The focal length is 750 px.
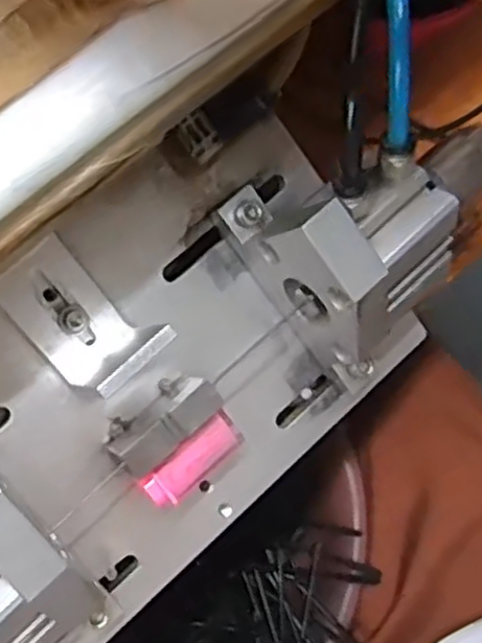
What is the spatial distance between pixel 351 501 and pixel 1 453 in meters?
0.319

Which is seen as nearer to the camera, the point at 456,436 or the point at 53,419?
the point at 53,419

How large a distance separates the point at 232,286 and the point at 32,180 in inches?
5.41

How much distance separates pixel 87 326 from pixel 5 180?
102mm

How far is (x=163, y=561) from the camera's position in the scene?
13.24 inches

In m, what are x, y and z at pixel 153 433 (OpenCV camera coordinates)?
(-0.037, 0.047, 0.307)

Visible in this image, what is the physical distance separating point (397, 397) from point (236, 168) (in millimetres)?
256

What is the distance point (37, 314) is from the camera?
313 mm

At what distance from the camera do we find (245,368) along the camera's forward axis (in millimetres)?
360

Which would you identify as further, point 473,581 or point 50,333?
point 473,581

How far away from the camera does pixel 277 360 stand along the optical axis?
36.3cm

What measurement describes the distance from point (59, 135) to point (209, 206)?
122 millimetres

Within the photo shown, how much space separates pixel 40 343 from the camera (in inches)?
12.36

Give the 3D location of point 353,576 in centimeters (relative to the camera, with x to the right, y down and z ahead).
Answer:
(7.9, 18.3, 53.9)

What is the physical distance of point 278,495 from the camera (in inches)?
21.83

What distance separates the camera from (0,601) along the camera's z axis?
0.821ft

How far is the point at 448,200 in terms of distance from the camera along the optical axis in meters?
0.325

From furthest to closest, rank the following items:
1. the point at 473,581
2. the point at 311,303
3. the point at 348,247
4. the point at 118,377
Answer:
the point at 473,581, the point at 311,303, the point at 348,247, the point at 118,377

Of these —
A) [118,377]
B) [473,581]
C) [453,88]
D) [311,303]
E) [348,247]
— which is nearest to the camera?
[118,377]

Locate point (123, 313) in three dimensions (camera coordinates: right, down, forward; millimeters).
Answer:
(-53, -3, 330)

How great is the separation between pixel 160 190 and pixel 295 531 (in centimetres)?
30.9

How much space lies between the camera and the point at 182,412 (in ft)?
1.016

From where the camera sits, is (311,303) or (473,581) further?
(473,581)
